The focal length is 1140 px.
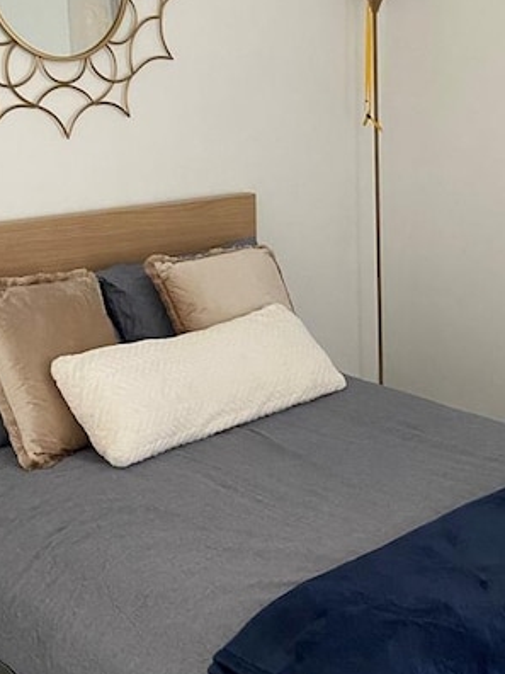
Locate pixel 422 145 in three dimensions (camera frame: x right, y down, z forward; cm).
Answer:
(64, -72, 429)

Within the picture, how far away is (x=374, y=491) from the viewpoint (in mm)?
2748

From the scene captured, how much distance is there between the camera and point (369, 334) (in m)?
4.58

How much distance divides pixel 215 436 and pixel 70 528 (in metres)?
0.62

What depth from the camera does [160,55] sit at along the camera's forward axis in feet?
12.1

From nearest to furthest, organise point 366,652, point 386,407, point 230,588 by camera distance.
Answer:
1. point 366,652
2. point 230,588
3. point 386,407

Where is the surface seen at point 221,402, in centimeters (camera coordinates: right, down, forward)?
(-8, 18, 311)

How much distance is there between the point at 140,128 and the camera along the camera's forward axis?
3.69 meters

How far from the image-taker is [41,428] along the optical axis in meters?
2.96

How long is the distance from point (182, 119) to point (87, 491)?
1498 mm

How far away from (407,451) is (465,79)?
1.70 m

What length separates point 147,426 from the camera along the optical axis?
2.94 m

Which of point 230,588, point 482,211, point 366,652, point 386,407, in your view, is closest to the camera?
point 366,652

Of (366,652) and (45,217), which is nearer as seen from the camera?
(366,652)

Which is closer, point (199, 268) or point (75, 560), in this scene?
point (75, 560)

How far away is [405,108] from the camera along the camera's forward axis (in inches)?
170

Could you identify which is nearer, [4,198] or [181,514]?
[181,514]

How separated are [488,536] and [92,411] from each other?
1.10 meters

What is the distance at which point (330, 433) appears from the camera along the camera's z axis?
3.14 meters

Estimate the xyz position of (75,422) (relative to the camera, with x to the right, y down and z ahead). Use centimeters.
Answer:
(-46, 22, 302)

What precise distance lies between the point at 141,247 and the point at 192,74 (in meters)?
0.61

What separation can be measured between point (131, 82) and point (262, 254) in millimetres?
679

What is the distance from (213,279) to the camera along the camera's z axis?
345 cm
